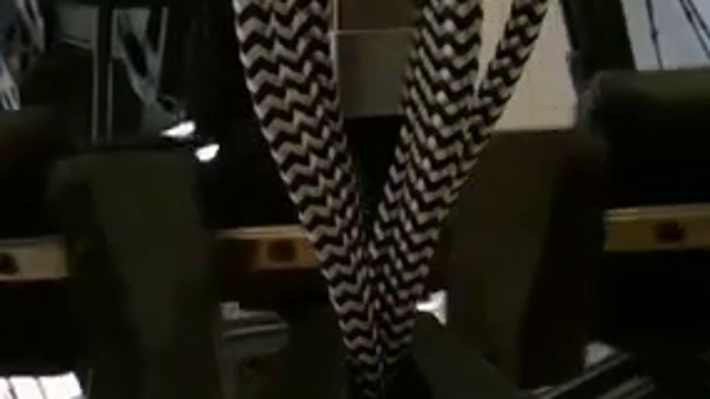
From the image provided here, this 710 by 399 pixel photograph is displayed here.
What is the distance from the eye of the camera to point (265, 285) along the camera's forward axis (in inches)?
6.42

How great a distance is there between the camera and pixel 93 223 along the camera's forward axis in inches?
5.80

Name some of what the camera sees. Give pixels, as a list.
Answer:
- black-and-white braided cable (402, 78)

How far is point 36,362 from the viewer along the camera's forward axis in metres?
0.178

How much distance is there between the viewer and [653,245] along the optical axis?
6.73 inches

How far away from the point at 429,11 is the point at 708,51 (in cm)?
373.4

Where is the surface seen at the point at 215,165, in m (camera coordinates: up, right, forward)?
(0.007, -0.029, 0.166)

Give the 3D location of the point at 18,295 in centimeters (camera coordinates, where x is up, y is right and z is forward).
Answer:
(-2.1, -7.3, 16.9)

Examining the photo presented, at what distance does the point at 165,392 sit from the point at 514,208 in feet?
0.224

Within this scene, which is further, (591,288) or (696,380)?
(696,380)

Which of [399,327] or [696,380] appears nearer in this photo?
[399,327]

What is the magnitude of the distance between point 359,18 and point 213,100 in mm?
84

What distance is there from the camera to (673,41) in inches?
137.42

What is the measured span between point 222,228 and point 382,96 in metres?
0.087

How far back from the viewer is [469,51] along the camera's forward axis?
0.085m

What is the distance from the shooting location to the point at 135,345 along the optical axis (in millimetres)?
137

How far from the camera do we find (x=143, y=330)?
5.32 inches

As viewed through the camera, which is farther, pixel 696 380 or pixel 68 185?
pixel 696 380
